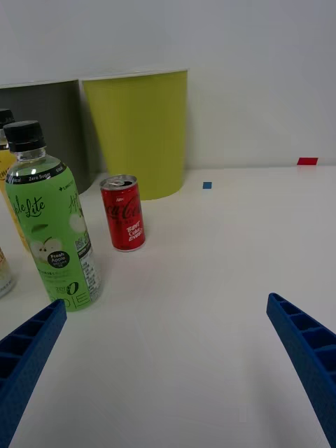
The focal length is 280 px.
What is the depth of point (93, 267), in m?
0.317
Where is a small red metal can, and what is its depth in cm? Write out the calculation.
Location: (124, 213)
Endpoints: (117, 176), (129, 250)
Apparent size = sqrt((129 - 117)^2 + (250 - 176)^2) = 75 px
Real size: about 10.9 cm
Distance from the camera = focal length * real size / apparent size = 280 * 10.9 / 75 = 40.7 cm
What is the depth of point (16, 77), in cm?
61.0
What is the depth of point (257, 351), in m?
0.260
